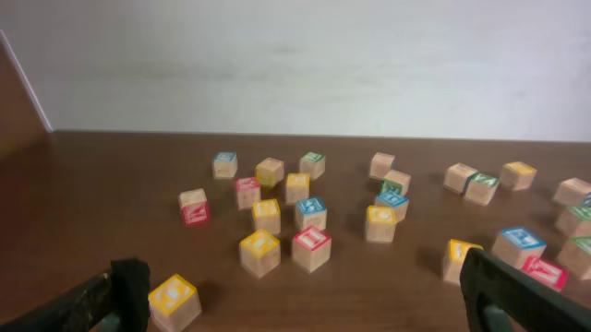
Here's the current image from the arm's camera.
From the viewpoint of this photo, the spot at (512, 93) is 22.7 inches away.
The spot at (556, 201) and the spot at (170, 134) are 27.1 inches apart.
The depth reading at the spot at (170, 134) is 25.2 inches.
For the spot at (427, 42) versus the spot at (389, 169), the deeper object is the spot at (427, 42).
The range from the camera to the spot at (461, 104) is 23.3 inches.
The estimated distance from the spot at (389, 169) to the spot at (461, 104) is 10.2 inches.
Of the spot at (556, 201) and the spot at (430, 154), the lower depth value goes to the spot at (556, 201).
